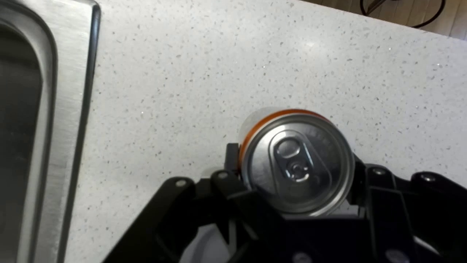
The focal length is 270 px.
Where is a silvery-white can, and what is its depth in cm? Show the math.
Pixel: (297, 163)
Opposite edges: (239, 158), (354, 165)
Apparent size = sqrt((354 - 239)^2 + (165 - 158)^2) = 115 px
True size: about 5.8 cm
Distance = focal length * true size / apparent size = 270 * 5.8 / 115 = 13.6 cm
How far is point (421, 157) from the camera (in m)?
0.254
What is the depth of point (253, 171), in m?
0.129
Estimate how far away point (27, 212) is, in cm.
25.7
